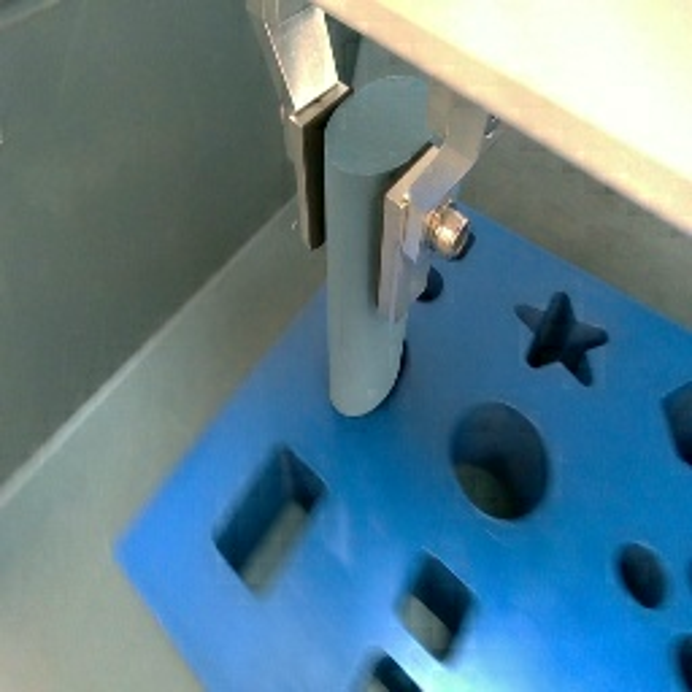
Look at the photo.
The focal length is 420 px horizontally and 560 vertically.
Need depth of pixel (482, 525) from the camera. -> Roughly 16.8 centimetres.
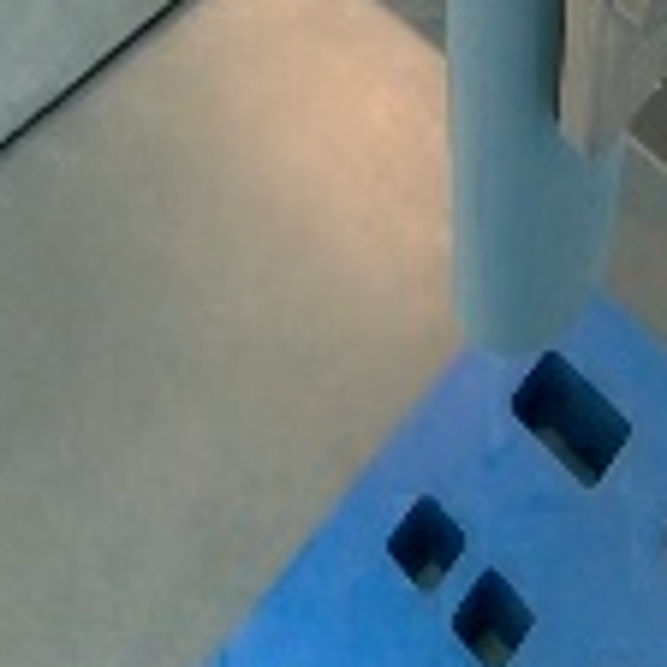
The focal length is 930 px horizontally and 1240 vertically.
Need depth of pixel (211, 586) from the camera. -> Roughly 40.7 centimetres.
